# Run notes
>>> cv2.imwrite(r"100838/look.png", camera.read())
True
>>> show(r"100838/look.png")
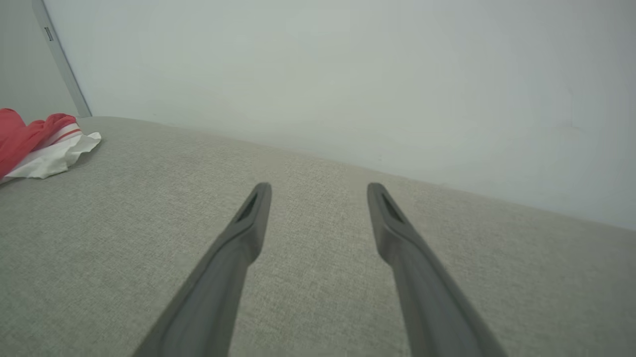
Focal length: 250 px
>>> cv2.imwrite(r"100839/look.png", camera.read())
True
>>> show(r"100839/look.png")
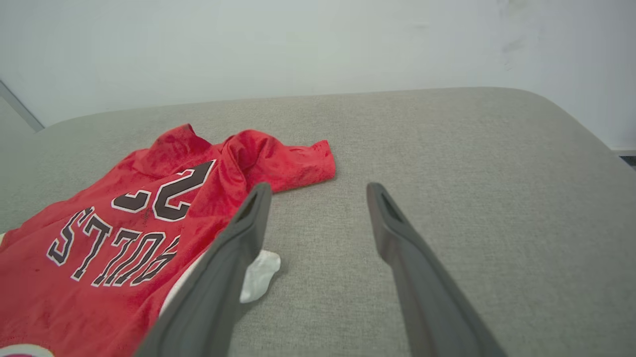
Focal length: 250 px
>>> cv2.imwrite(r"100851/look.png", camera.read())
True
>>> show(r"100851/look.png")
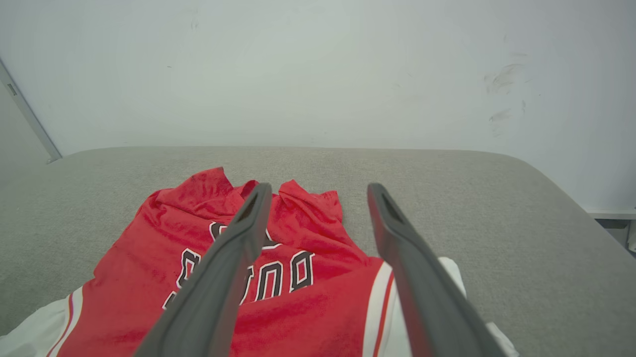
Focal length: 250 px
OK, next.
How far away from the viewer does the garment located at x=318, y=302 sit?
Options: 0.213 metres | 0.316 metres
0.213 metres
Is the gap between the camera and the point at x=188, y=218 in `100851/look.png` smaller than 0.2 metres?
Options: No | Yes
No
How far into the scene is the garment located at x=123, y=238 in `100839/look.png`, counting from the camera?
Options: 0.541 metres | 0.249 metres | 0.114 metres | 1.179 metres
0.249 metres
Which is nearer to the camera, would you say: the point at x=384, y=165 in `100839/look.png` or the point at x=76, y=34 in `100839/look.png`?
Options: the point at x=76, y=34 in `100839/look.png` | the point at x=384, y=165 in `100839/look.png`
the point at x=384, y=165 in `100839/look.png`
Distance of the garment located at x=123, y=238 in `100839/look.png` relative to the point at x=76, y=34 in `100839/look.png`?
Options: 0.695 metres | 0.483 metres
0.695 metres
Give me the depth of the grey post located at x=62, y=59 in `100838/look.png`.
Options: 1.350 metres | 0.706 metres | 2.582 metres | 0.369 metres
0.706 metres
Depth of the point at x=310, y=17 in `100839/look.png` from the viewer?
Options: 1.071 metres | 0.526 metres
0.526 metres
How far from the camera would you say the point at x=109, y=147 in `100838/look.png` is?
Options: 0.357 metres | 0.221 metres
0.357 metres
